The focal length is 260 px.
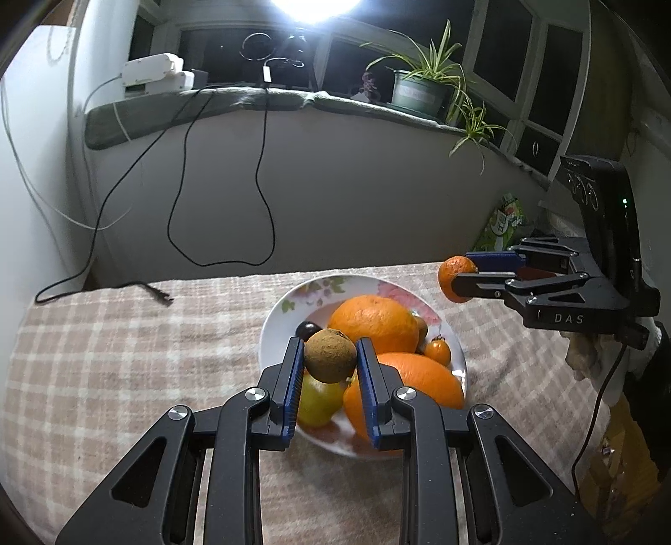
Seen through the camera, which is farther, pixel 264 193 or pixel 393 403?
pixel 264 193

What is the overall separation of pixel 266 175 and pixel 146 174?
0.239 meters

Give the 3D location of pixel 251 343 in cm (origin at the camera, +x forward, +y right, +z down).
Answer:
(22.2, -7.1, 5.8)

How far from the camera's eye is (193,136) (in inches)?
13.88

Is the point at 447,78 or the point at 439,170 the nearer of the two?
the point at 447,78

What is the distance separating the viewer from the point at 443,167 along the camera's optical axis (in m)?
0.591

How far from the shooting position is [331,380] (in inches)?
4.34

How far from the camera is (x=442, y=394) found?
12.2cm

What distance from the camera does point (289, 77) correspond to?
0.438 meters

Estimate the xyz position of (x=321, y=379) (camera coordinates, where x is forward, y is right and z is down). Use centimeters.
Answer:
(11.0, -0.4, 4.5)

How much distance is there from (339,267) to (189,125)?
0.514 m

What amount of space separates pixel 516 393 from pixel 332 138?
51.7 centimetres

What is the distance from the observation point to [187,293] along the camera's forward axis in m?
0.247

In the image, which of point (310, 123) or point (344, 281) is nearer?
point (344, 281)

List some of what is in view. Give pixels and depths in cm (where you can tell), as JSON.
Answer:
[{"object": "dark plum-like fruit", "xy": [308, 329]}, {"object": "floral bowl", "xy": [279, 310], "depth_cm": 21.6}, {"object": "checked cloth", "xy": [126, 335], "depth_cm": 18.9}, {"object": "small brown round fruit", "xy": [331, 356], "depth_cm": 10.7}, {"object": "green-yellow fruit", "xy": [318, 398], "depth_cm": 14.5}]

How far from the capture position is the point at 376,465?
0.157 metres

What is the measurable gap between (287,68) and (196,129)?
0.834ft

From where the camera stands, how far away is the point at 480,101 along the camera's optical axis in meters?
1.210
